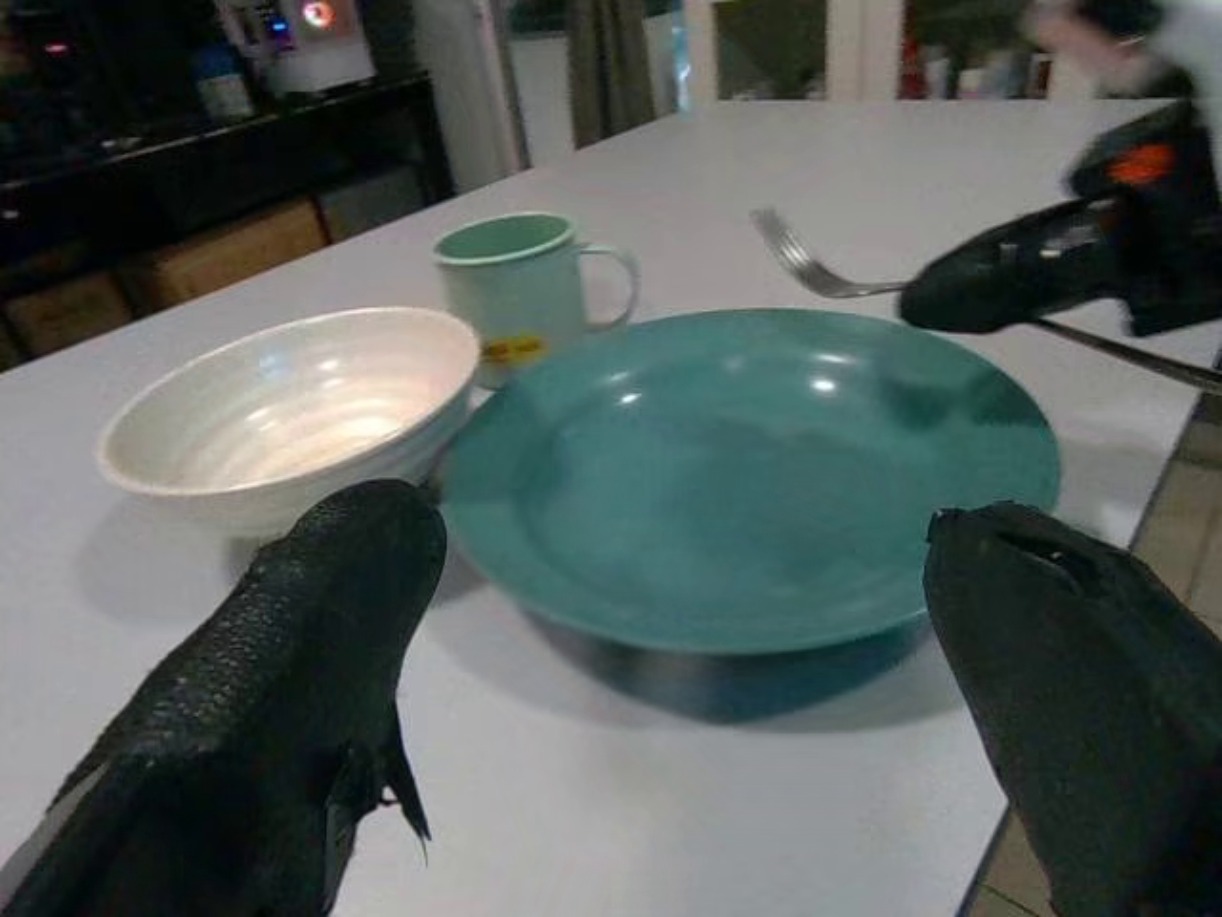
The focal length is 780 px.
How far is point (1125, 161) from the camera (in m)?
0.200
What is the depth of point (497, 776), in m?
0.224
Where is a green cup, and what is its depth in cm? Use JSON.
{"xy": [510, 276], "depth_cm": 37.6}
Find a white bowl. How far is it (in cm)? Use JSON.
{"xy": [302, 409], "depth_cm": 36.6}
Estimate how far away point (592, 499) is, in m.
0.315
